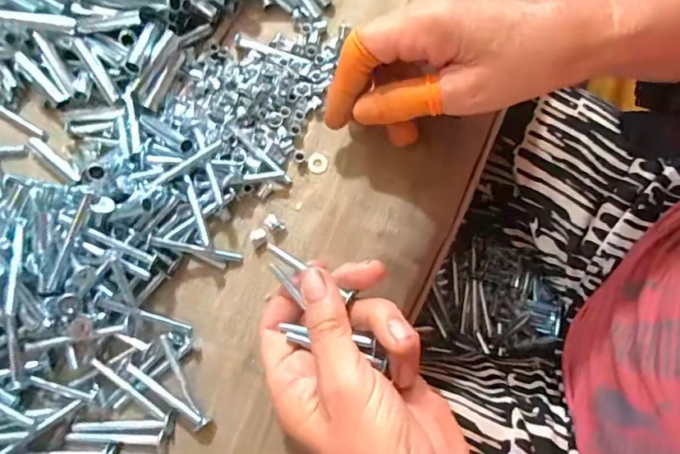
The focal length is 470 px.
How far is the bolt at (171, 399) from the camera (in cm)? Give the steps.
Edge pixels: (126, 368), (204, 427)
True span ≈ 5.5 cm
Span in pixels = √((204 - 126)² + (427 - 368)²) = 98 px
Depth = focal length · true span / span in pixels = 470 · 5.5 / 98 = 26.4 cm
